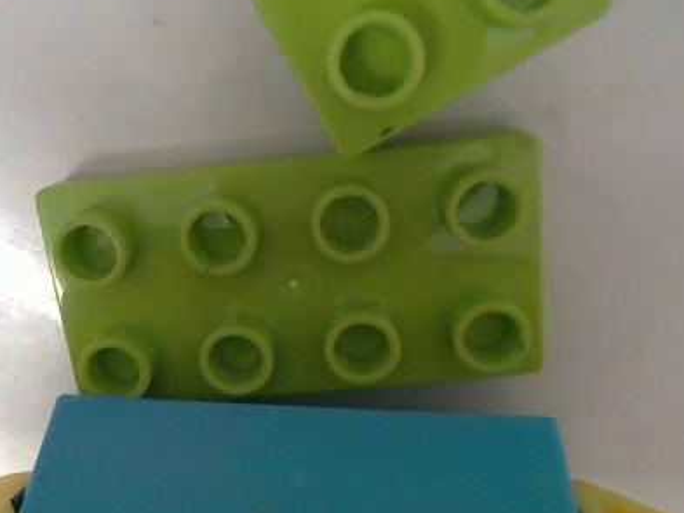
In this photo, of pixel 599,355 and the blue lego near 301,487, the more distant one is pixel 599,355.
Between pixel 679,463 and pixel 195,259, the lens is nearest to pixel 195,259.
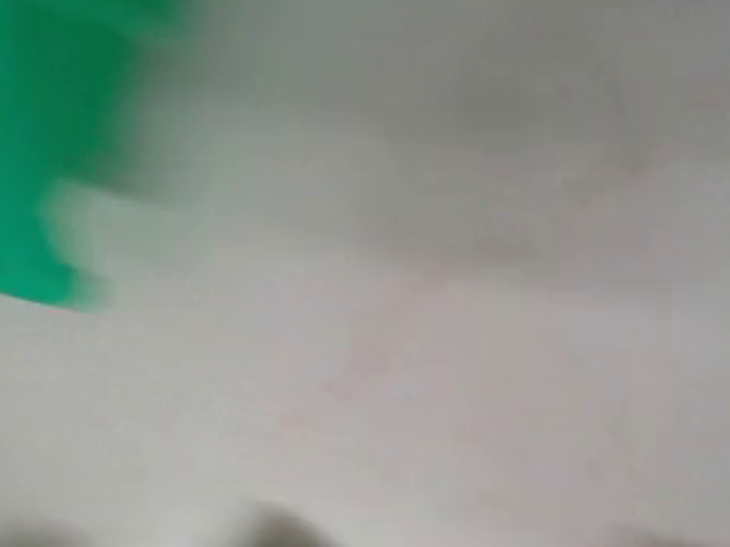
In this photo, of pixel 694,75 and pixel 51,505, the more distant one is pixel 51,505.
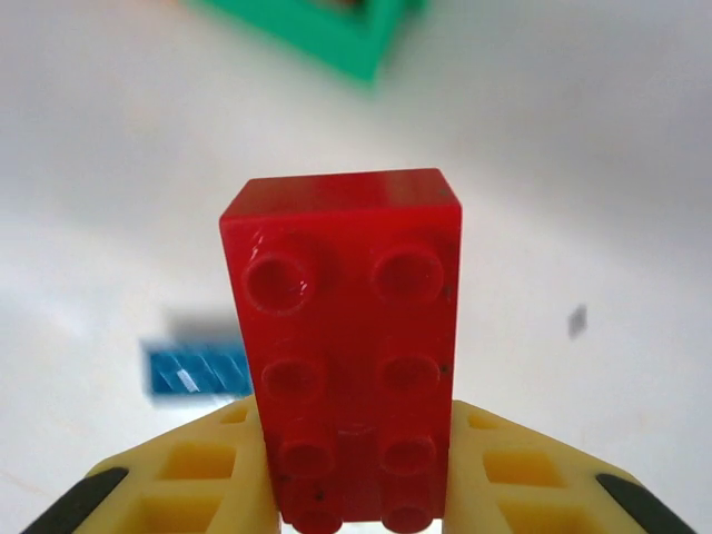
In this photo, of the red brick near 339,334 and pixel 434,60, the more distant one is pixel 434,60.
